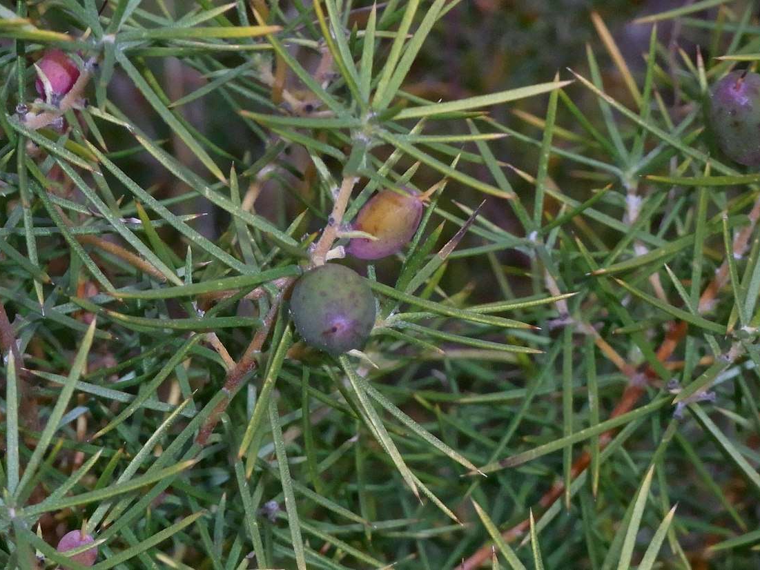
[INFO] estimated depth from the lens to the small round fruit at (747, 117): 184 millimeters.
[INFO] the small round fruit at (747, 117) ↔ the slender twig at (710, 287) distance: 27 millimeters.
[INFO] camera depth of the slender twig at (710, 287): 200 millimeters.
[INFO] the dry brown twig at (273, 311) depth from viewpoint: 166 millimeters.
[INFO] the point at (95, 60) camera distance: 168 millimeters.
